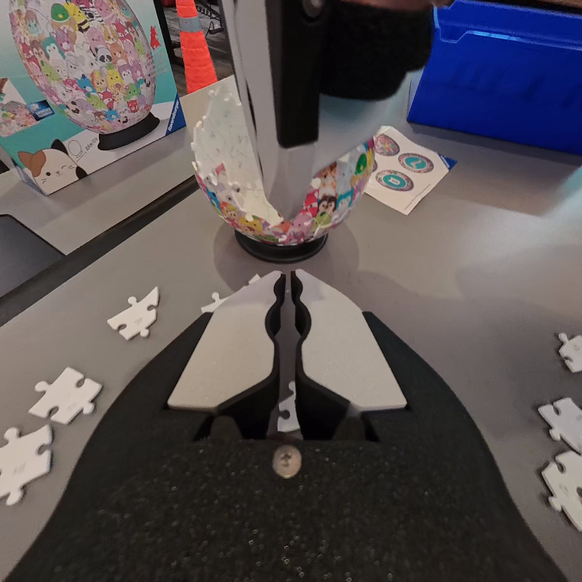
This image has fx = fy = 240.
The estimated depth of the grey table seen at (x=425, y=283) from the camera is 22 cm.
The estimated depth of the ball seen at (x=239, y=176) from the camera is 14 cm.
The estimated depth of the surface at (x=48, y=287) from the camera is 19 cm.
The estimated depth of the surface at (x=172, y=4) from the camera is 295 cm.
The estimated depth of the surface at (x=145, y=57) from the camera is 26 cm.
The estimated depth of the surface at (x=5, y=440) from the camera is 14 cm.
